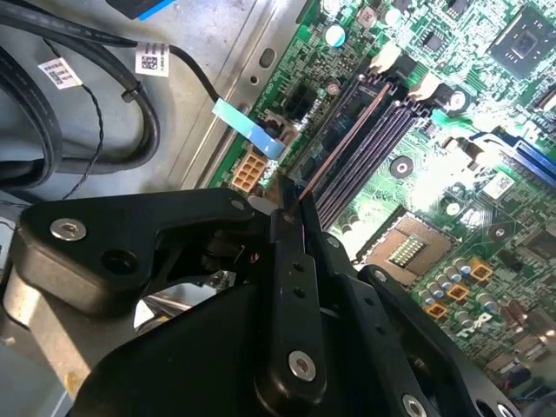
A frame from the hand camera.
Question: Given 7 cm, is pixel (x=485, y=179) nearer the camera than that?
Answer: No

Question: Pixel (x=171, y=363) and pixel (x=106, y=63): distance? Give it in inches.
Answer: Close to 5.5 in.

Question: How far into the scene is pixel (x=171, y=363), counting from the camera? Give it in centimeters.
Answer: About 6.1 cm.

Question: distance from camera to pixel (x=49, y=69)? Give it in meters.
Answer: 0.160 m or so.

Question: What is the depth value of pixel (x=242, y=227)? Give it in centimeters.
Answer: Its depth is about 10.9 cm.

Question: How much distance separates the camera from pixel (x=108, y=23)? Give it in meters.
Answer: Somewhere near 0.152 m.

